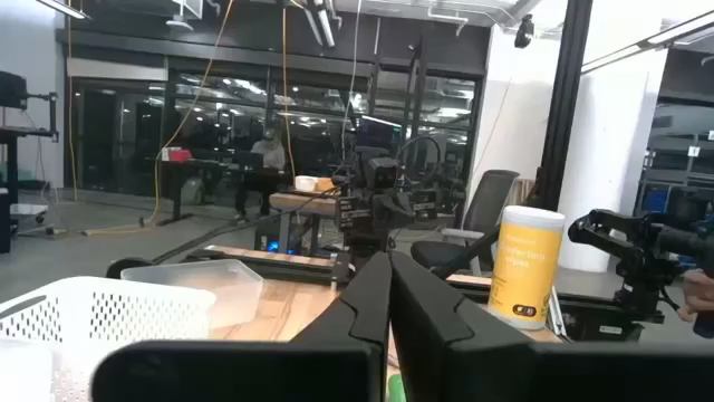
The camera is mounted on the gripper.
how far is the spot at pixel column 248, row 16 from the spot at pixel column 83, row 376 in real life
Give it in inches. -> approx. 171.9in
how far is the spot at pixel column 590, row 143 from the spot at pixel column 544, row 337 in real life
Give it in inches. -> approx. 139.6in
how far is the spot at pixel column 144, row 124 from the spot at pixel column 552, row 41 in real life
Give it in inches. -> approx. 177.2in
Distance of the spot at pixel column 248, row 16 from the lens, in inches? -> approx. 155.2in
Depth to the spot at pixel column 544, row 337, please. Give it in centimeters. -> approx. 63.2cm
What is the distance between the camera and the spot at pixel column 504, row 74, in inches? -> approx. 143.0in
